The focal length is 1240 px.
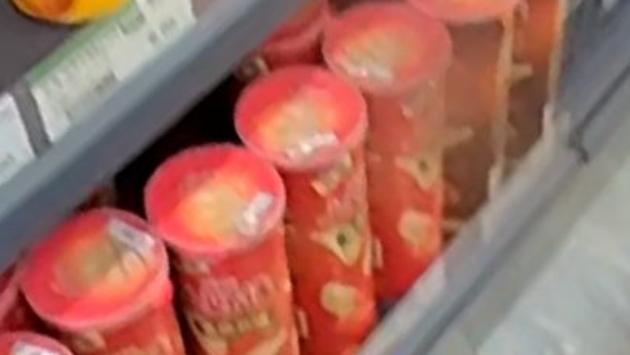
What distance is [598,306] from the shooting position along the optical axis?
0.994 metres

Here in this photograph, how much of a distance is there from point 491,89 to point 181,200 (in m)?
0.233

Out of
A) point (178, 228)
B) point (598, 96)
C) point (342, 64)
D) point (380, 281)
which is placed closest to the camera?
point (178, 228)

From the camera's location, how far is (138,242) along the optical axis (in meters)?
0.625

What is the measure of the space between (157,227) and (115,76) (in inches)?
4.04

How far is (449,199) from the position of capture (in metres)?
0.830

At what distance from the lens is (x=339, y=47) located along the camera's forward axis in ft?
2.353

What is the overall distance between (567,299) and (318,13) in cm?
36.8

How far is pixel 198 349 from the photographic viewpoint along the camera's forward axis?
0.688 meters

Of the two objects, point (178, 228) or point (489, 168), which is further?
point (489, 168)

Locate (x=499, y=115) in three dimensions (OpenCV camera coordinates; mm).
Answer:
(119, -40, 804)

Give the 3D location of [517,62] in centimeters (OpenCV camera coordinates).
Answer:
(13.3, -7.5, 81.5)

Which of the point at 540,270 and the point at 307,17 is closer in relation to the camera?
the point at 307,17

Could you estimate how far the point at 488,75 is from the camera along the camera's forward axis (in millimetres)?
758

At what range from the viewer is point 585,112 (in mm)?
974

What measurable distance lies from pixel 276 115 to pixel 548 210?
346 mm

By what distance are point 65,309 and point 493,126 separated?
330mm

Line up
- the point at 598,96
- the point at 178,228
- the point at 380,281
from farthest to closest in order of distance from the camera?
1. the point at 598,96
2. the point at 380,281
3. the point at 178,228

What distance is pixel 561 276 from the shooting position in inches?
38.88

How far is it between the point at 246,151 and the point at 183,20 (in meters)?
0.105

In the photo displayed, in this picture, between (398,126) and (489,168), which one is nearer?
(398,126)

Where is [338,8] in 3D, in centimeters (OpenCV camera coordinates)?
(1.4, -10.1, 74.1)

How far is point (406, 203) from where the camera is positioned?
76.3cm
